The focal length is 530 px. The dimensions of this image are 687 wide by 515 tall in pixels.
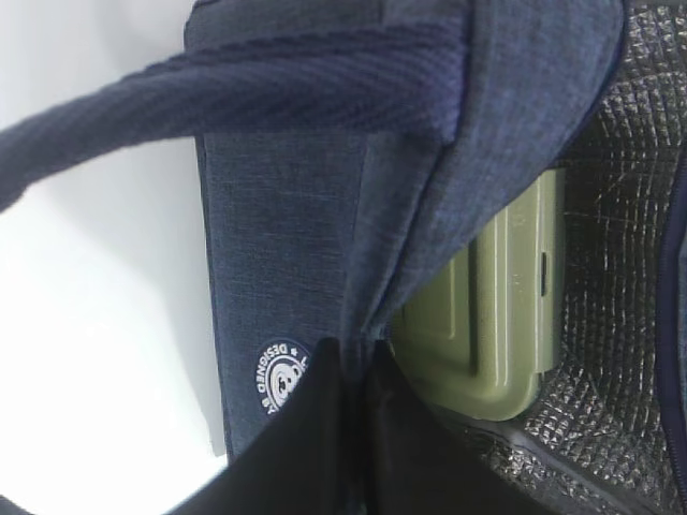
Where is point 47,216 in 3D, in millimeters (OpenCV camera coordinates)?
(-118, -10, 213)

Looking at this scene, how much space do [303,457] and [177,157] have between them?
0.19 metres

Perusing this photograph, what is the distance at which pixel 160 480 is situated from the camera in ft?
0.84

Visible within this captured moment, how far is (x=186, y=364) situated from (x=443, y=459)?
0.20 m

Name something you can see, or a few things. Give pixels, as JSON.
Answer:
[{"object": "white logo", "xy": [280, 373]}, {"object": "lunch box", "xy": [495, 322]}]

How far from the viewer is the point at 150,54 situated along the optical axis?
0.23 m

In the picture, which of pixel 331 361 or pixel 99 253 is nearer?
pixel 331 361

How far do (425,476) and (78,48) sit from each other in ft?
0.69

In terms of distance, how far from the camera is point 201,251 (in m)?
0.25

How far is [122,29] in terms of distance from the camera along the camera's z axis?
0.716 ft

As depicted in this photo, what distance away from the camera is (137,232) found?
0.23 meters

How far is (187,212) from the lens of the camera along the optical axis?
244mm

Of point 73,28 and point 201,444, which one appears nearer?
point 73,28

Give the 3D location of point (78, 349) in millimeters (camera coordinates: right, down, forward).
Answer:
(-113, 47, 227)

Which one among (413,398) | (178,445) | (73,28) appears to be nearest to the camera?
(413,398)

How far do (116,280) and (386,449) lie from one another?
0.618 ft

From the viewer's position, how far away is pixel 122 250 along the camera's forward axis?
0.23 m

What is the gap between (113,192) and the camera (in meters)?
0.23
